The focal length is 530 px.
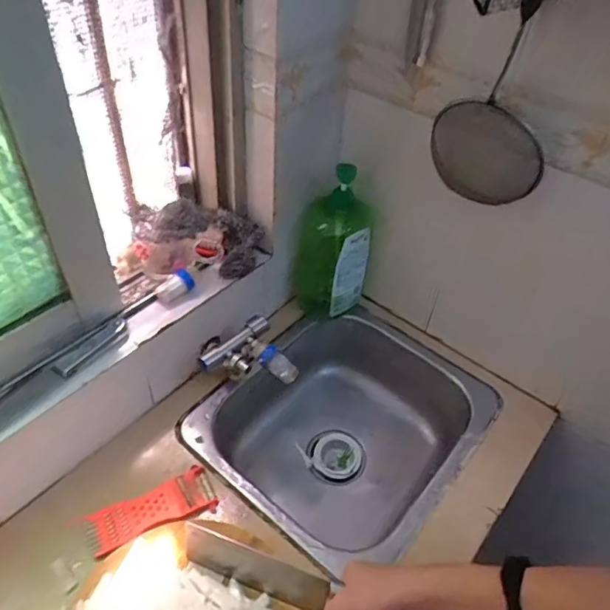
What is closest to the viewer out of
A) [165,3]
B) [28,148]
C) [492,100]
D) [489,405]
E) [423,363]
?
[28,148]

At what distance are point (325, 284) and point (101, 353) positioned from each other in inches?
14.98

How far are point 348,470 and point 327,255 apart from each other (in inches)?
15.16

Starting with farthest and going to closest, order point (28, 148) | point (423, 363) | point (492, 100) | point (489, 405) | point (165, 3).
point (423, 363)
point (489, 405)
point (165, 3)
point (492, 100)
point (28, 148)

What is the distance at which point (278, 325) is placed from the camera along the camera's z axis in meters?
0.966

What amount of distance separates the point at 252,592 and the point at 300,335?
449 millimetres

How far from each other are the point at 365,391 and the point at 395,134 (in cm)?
46.2

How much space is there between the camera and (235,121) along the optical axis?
2.490 feet

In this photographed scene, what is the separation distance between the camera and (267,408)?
98.1 centimetres

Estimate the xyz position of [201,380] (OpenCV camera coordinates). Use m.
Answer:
(-0.166, 0.122, 0.857)

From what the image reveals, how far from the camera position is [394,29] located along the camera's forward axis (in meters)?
0.646

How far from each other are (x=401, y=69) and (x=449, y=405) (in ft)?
1.955

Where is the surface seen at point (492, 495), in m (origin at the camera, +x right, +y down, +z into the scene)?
(0.268, 0.274, 0.761)

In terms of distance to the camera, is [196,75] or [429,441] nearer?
[196,75]

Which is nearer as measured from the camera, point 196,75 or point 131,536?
point 131,536

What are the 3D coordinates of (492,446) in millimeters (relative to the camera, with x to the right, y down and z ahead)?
(289, 219, 820)

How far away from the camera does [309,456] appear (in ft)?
3.175

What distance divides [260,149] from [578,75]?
0.409 m

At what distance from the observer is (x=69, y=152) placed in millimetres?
572

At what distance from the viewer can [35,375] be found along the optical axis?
67.2cm

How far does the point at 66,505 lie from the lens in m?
0.727

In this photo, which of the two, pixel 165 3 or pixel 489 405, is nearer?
pixel 165 3

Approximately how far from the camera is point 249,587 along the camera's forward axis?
643 millimetres
